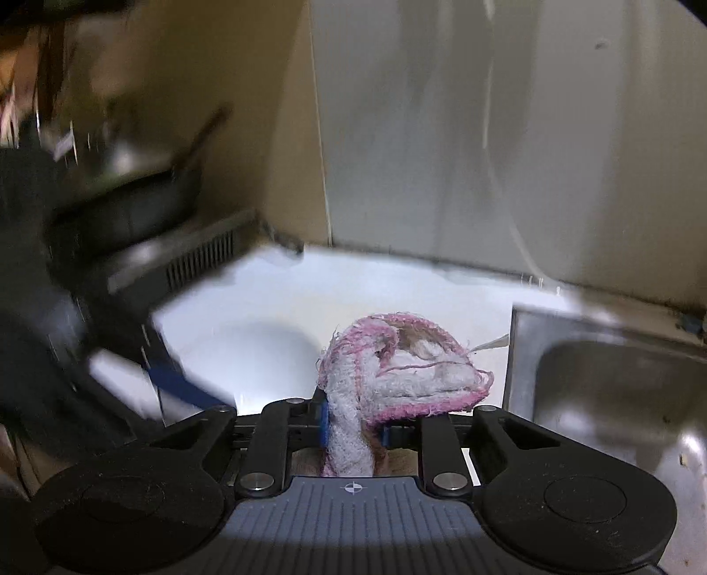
The range from the camera to the surface at (434, 72) is 349 millimeters.
The surface at (370, 232) is at a depth of 526 millimeters.
From where the picture was taken, the surface at (318, 75) is about 414 millimeters away.
Comparing the surface at (334, 404) with the surface at (99, 224), the object at greater depth is the surface at (99, 224).
The depth of the surface at (73, 257) exceeds that of the surface at (328, 548) by 292 millimeters.
